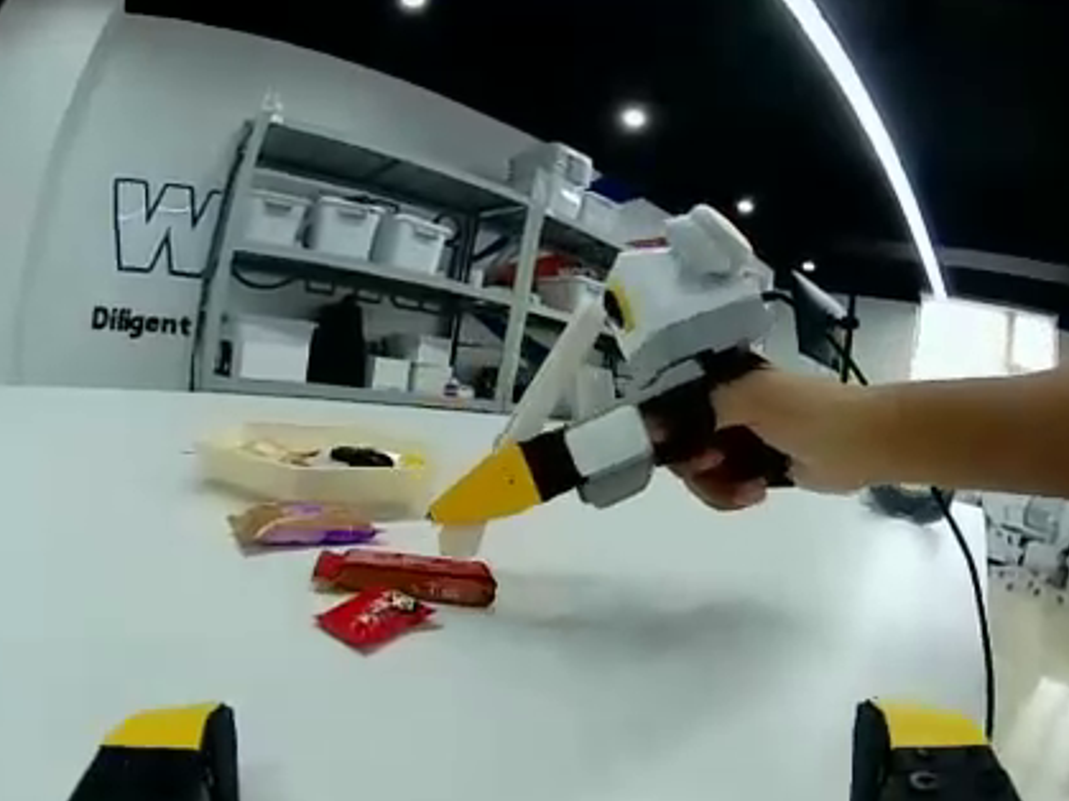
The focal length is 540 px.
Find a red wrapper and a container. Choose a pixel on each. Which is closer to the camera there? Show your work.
Red wrapper: at (463, 582), depth ~ 25.0 cm
Container: at (343, 225), depth ~ 200.1 cm
Compare the depths: 25.0 < 200.1
Answer: red wrapper
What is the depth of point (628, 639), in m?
0.25
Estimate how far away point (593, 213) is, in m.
3.00
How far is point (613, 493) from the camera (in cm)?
25.2
